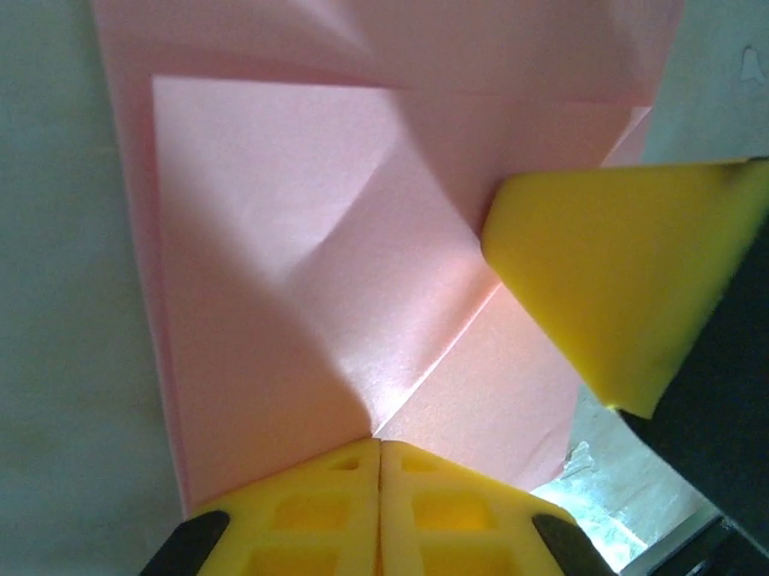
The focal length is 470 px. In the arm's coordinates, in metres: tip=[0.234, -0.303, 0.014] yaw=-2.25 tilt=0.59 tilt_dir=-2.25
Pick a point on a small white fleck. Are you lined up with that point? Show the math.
Small white fleck: pixel (749, 75)
Going straight down, the gripper lands at: (376, 459)
Offset right in the image ≈ 0.105 m
Offset up in the image ≈ 0.069 m
Image right, in the arm's axes = (cos(yaw), sin(yaw)) = (cos(-2.25), sin(-2.25)) = (-0.628, -0.778)
Image up, in the arm's axes = (-sin(yaw), cos(yaw)) = (0.778, -0.628)
Move = offset right × image right + offset up × image up = 0.105 × (-0.628, -0.778) + 0.069 × (0.778, -0.628) = (-0.012, -0.125) m
Target = tip + move = (0.234, -0.303) + (-0.012, -0.125) = (0.222, -0.428) m
Length of the move = √((-0.012)² + (-0.125)²) = 0.126 m
Lined up (within 0.02 m)? 0.126 ≥ 0.02, so no
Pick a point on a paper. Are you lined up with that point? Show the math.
Paper: pixel (316, 275)
Going straight down, the gripper lands at: (376, 459)
Offset right in the image ≈ -0.010 m
Offset up in the image ≈ 0.043 m
Image right, in the arm's axes = (cos(yaw), sin(yaw)) = (cos(-2.25), sin(-2.25)) = (-0.628, -0.778)
Image up, in the arm's axes = (-sin(yaw), cos(yaw)) = (0.778, -0.628)
Move = offset right × image right + offset up × image up = -0.010 × (-0.628, -0.778) + 0.043 × (0.778, -0.628) = (0.040, -0.019) m
Target = tip + move = (0.234, -0.303) + (0.040, -0.019) = (0.274, -0.322) m
Length of the move = √(0.040² + (-0.019)²) = 0.044 m
Lined up (within 0.02 m)? 0.044 ≥ 0.02, so no
